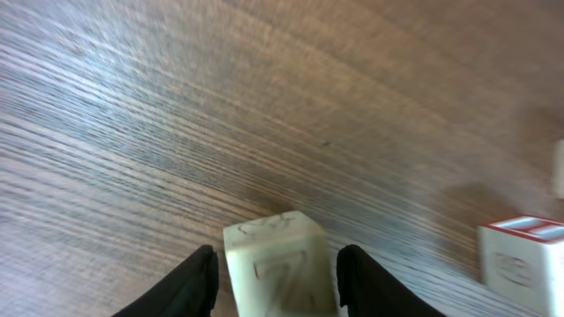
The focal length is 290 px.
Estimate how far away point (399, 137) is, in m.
0.127
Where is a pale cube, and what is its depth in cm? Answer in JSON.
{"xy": [277, 243], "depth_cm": 8.4}
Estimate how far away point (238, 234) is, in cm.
9.5
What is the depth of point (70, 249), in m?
0.100
